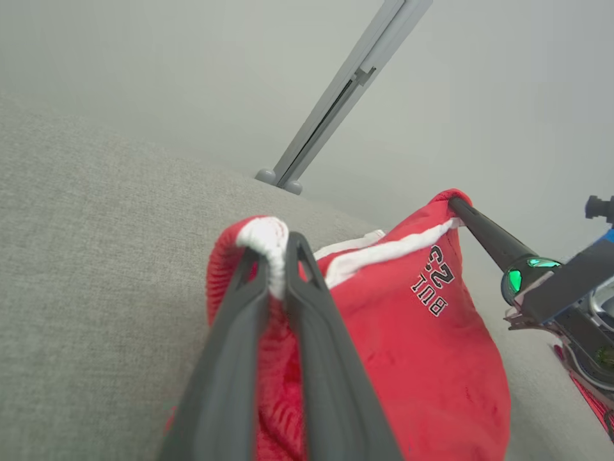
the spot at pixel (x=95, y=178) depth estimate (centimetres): 18.9
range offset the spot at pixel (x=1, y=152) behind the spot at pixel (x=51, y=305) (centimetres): 3.6
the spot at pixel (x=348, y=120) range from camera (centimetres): 61.1
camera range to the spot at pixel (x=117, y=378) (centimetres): 12.3
